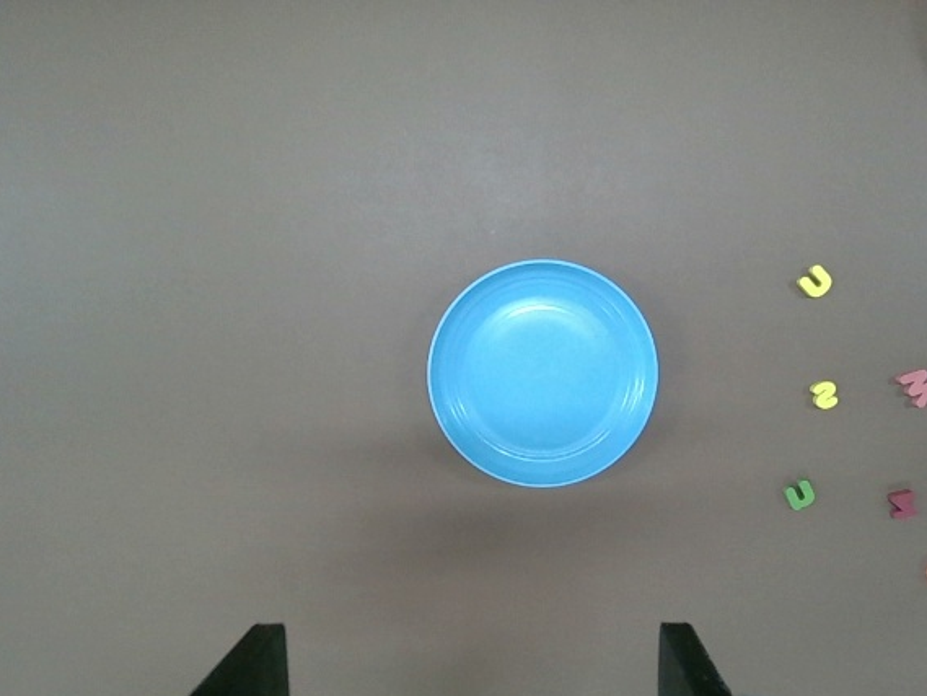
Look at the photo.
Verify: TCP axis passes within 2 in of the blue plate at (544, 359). no
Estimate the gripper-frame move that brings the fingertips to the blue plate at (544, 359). 1.4 in right, 2.4 in up, 15.9 in forward
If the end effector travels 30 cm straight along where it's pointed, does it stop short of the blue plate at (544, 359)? yes
